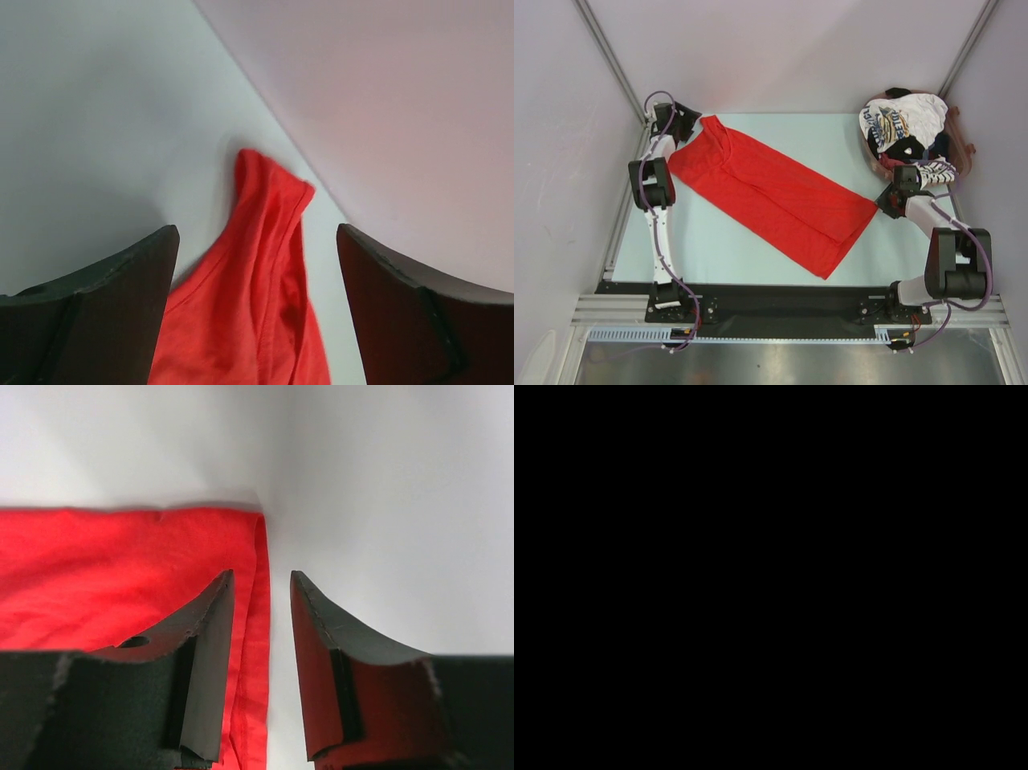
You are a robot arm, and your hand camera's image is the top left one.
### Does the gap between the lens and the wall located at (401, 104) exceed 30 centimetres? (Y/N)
N

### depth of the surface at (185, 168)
0.159 metres

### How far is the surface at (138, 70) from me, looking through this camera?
0.136 metres

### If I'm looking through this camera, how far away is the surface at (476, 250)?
0.253 metres

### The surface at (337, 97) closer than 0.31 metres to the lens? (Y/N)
Y

